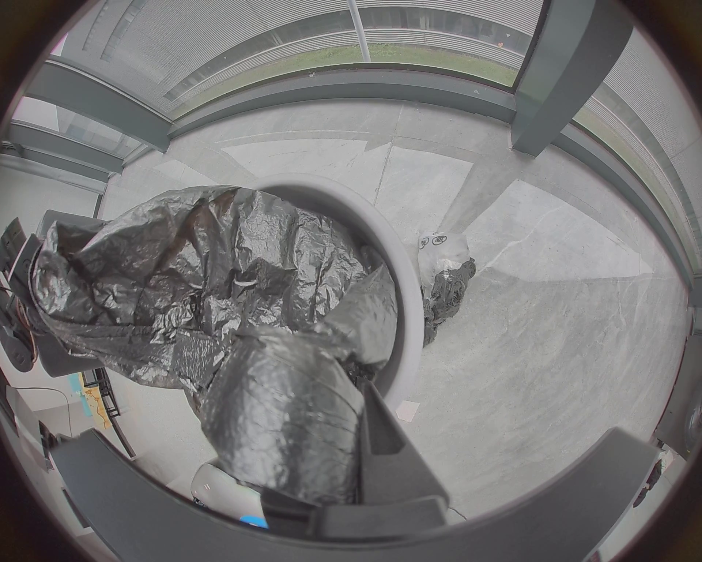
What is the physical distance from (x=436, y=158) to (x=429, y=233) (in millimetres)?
178

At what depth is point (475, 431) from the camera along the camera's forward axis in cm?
29.0

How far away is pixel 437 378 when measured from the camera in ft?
1.052

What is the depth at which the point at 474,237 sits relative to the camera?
0.315 m

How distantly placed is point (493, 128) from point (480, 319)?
0.429 meters

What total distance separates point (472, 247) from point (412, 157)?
22.1 cm

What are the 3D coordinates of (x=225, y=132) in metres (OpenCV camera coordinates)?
(-0.452, -0.529, 0.489)

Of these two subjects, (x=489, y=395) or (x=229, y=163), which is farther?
(x=229, y=163)

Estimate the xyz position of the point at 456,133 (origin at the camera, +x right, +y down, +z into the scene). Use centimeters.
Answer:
(23.4, -32.5, 31.9)

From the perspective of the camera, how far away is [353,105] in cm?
37.9

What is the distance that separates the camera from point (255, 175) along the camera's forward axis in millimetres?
439

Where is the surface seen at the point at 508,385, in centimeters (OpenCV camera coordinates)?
(31.7, 21.2, 28.2)

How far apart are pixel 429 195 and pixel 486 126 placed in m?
0.245

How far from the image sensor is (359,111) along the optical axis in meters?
0.375

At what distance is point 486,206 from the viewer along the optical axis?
308 mm

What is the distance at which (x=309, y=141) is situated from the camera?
40.5 centimetres

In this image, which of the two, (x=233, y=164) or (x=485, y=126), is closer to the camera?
(x=485, y=126)

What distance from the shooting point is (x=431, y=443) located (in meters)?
0.311

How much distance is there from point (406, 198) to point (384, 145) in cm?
14.0

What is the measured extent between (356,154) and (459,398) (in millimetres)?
558

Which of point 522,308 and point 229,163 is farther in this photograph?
point 229,163
